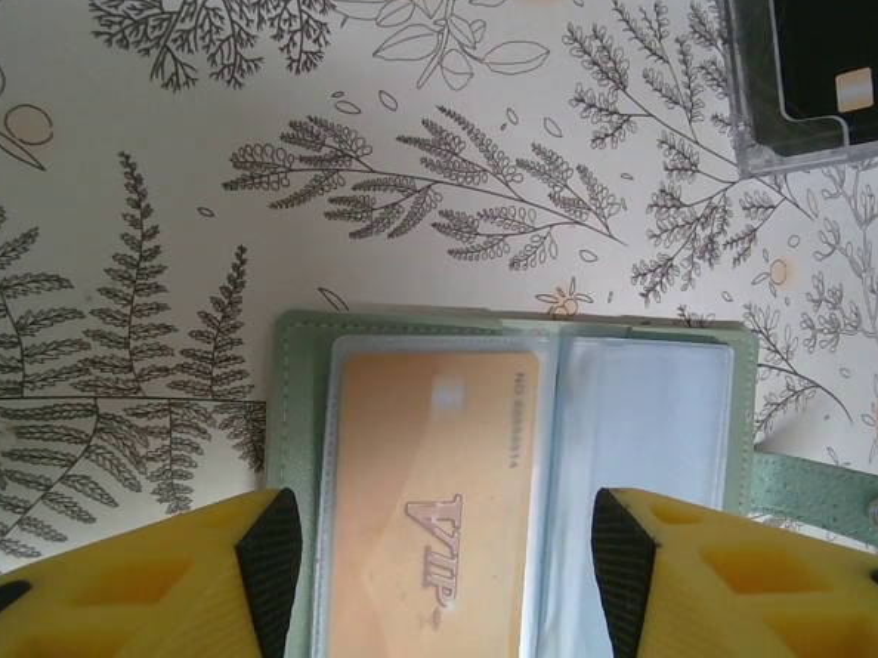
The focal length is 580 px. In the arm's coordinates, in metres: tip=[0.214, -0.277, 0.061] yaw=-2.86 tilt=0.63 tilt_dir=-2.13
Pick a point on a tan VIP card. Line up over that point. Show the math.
Tan VIP card: at (432, 496)
Where the gripper would land: (357, 447)
Error right in the picture: about 0.019 m
Error up in the picture: about -0.016 m
Picture right, in the arm's axes = (cos(yaw), sin(yaw)) = (cos(-2.86), sin(-2.86)) = (-0.961, -0.278)
Picture up, in the arm's axes = (-sin(yaw), cos(yaw)) = (0.278, -0.961)
Move = error right * picture right + error up * picture up = 0.019 * (-0.961, -0.278) + (-0.016) * (0.278, -0.961) = (-0.023, 0.010) m
Target = tip + move = (0.214, -0.277) + (-0.023, 0.010) = (0.191, -0.267) m
Length of the move = sqrt((-0.023)^2 + 0.010^2) = 0.025 m
Already lined up (within 0.02 m)? 0.025 >= 0.02, so no
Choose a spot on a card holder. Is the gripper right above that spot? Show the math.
Card holder: at (296, 392)
Where the gripper would land: (357, 447)
Error right in the picture: about -0.013 m
Error up in the picture: about 0.014 m
Picture right, in the arm's axes = (cos(yaw), sin(yaw)) = (cos(-2.86), sin(-2.86)) = (-0.961, -0.278)
Picture up, in the arm's axes = (-sin(yaw), cos(yaw)) = (0.278, -0.961)
Move = error right * picture right + error up * picture up = -0.013 * (-0.961, -0.278) + 0.014 * (0.278, -0.961) = (0.016, -0.010) m
Target = tip + move = (0.214, -0.277) + (0.016, -0.010) = (0.230, -0.287) m
Length of the move = sqrt(0.016^2 + (-0.010)^2) = 0.019 m
Lined up (within 0.02 m)? 0.019 < 0.02, so yes
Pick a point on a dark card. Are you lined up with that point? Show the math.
Dark card: at (824, 37)
Where the gripper would land: (357, 447)
Error right in the picture: about 0.143 m
Error up in the picture: about 0.108 m
Picture right, in the arm's axes = (cos(yaw), sin(yaw)) = (cos(-2.86), sin(-2.86)) = (-0.961, -0.278)
Picture up, in the arm's axes = (-sin(yaw), cos(yaw)) = (0.278, -0.961)
Move = error right * picture right + error up * picture up = 0.143 * (-0.961, -0.278) + 0.108 * (0.278, -0.961) = (-0.107, -0.144) m
Target = tip + move = (0.214, -0.277) + (-0.107, -0.144) = (0.107, -0.421) m
Length of the move = sqrt((-0.107)^2 + (-0.144)^2) = 0.179 m
Lined up (within 0.02 m)? 0.179 >= 0.02, so no
